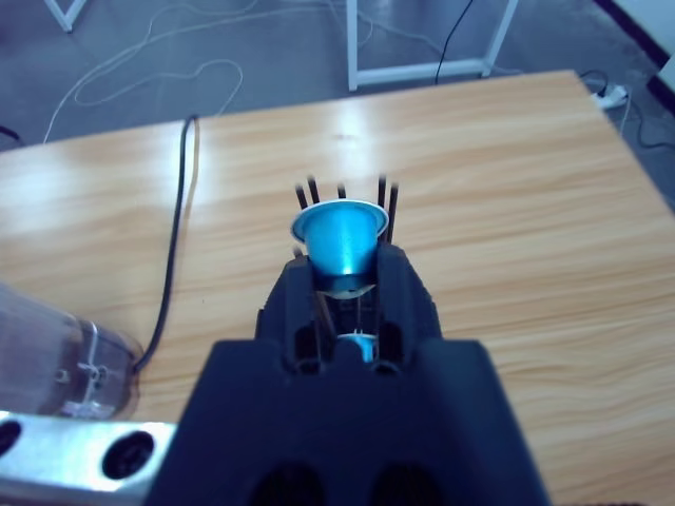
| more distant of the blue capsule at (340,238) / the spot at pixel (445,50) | spot at pixel (445,50) |
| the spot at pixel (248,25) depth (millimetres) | 2004 |
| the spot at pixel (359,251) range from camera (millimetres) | 105 |
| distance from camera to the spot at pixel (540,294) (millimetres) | 327 |
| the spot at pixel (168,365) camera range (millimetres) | 311 |
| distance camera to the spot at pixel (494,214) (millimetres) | 369 |
